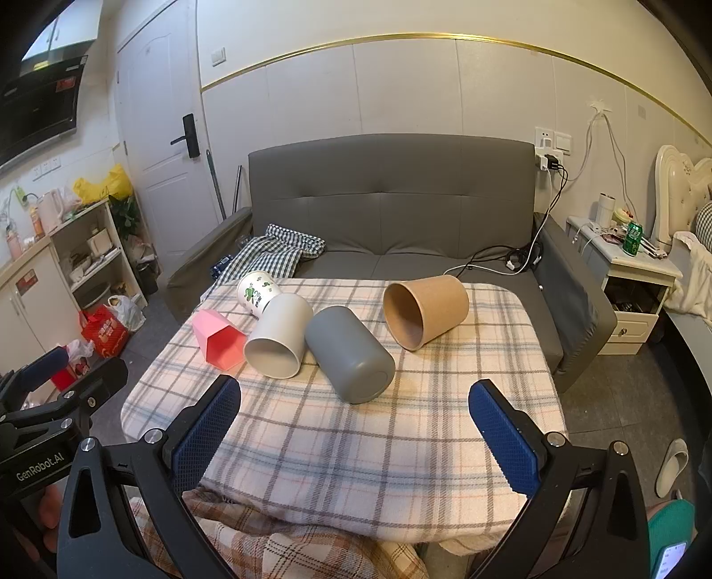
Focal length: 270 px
Prompt: Imagine looking back at the camera from the far side of the scene. Would the brown cup at (424, 309) be on your left or right compared to the pink cup at (218, 338)?
Response: left

Prompt: Which side of the pink cup at (218, 338) needs a block so the dark grey cup at (351, 353) can't slide sideways into it, left or right, from the camera's view?
Response: right

Prompt: Suppose a detector swapped the horizontal pixel positions of the brown cup at (424, 309) and the pale grey cup at (280, 340), with x growing rightward. Would the x-value it gives the brown cup at (424, 309) be too small or too large?
Response: too small

